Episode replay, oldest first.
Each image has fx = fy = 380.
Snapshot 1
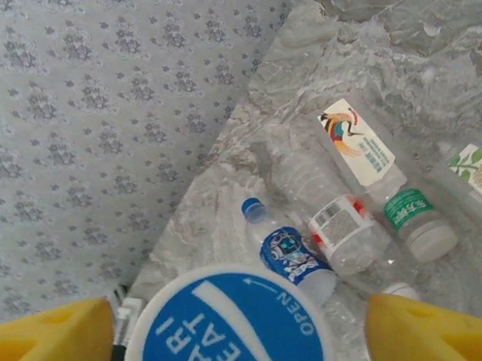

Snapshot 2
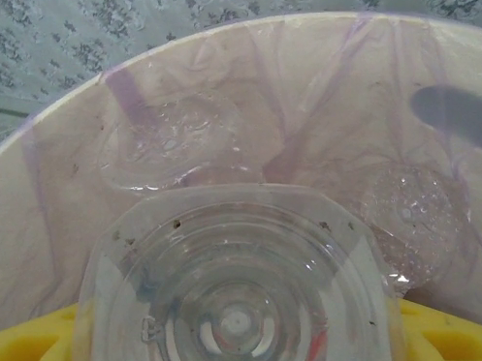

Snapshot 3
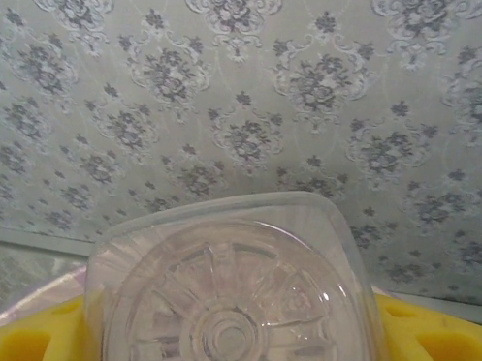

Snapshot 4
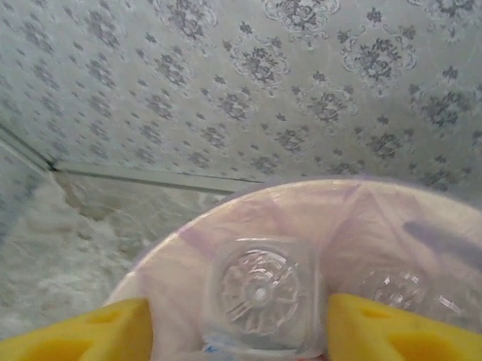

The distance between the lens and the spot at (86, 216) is 27.2 in.
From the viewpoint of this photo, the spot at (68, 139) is 28.4 in away.
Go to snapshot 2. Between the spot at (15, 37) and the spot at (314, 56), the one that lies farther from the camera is the spot at (15, 37).
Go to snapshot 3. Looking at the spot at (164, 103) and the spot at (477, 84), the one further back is the spot at (164, 103).
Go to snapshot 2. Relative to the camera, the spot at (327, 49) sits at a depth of 6.0 in.
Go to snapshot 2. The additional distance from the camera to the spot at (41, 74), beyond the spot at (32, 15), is 4.0 in.
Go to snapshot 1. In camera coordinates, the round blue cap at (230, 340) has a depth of 3.4 in.
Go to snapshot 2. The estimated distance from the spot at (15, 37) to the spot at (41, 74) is 2.6 in.
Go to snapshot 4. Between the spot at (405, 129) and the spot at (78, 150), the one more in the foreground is the spot at (405, 129).
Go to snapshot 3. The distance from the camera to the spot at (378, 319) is 3.4 in.
